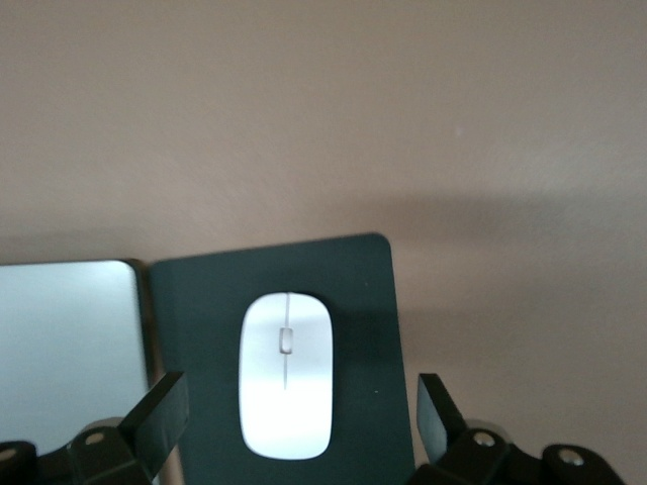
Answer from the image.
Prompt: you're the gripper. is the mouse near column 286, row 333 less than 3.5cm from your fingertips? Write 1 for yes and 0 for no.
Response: 0

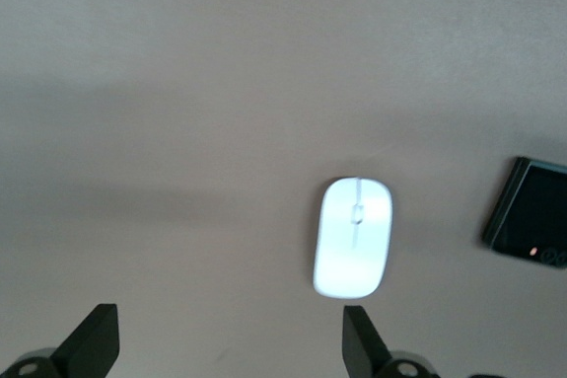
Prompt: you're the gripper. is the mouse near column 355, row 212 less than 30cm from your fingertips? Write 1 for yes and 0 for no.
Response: 1

